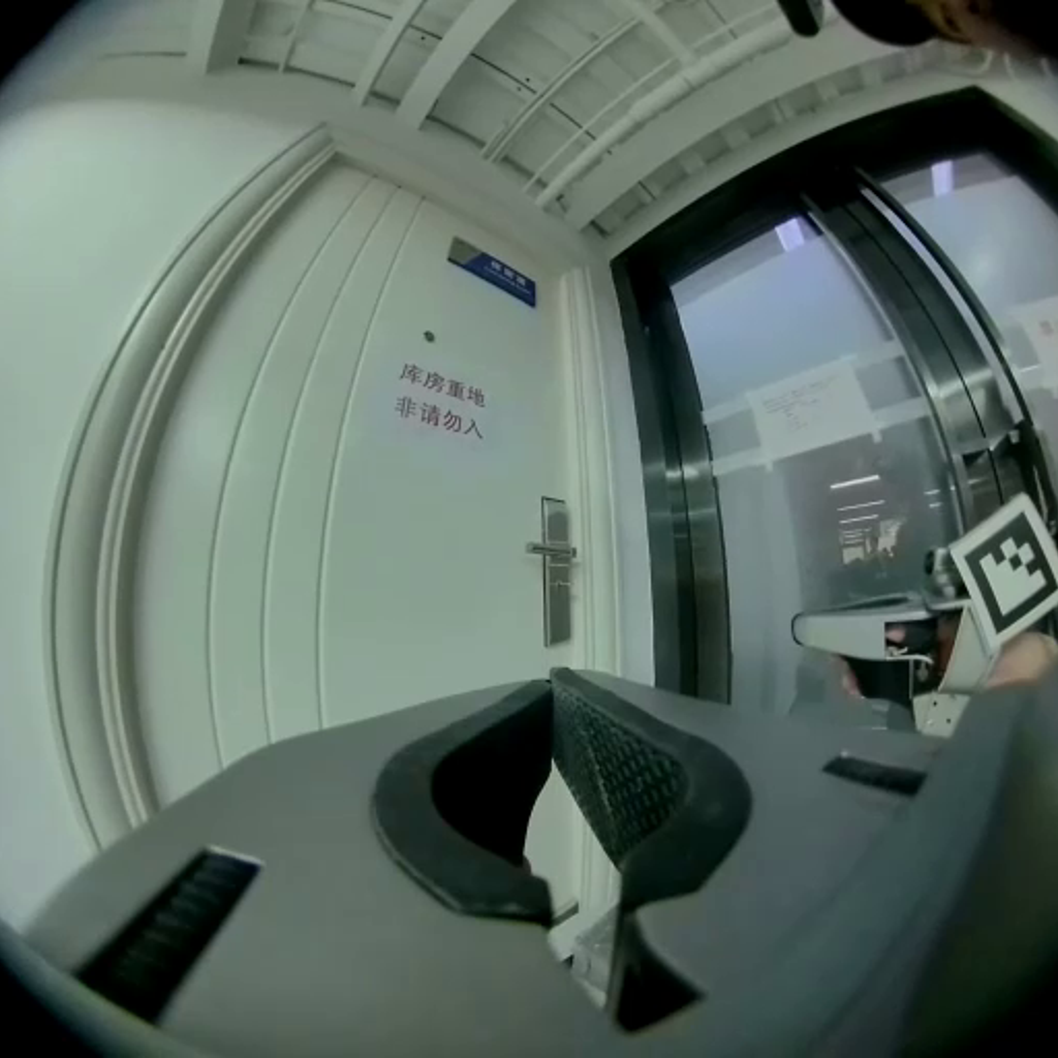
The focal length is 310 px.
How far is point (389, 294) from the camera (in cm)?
53.2
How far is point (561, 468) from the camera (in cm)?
77.5
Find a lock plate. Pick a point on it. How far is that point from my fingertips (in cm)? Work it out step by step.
Where the fingertips would meet: pixel (568, 667), depth: about 11.0 cm
Lock plate: pixel (554, 573), depth: about 69.1 cm
Ahead = object depth - fingertip depth = 69.1 - 11.0 = 58.1 cm
Right of the fingertips: about 1.0 cm
Down from the fingertips: about 5.6 cm
Total distance = sqrt(ahead^2 + right^2 + down^2) = sqrt(58.1^2 + 1.0^2 + 5.6^2) = 58.4 cm
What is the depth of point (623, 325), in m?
1.134
